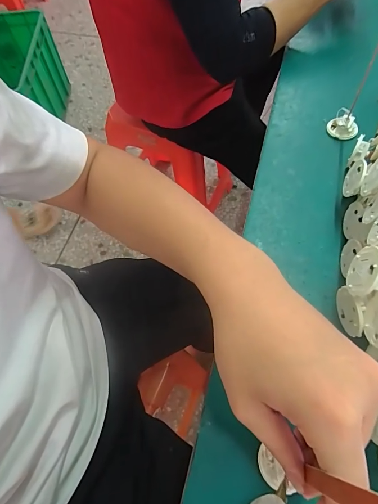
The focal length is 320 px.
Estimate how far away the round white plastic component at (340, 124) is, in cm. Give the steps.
Edges: (351, 114), (330, 137)
Actual size: about 4.1 cm
Apparent size = sqrt((351 - 330)^2 + (137 - 114)^2) = 31 px
Depth = focal length * actual size / apparent size = 320 * 4.1 / 31 = 42.3 cm
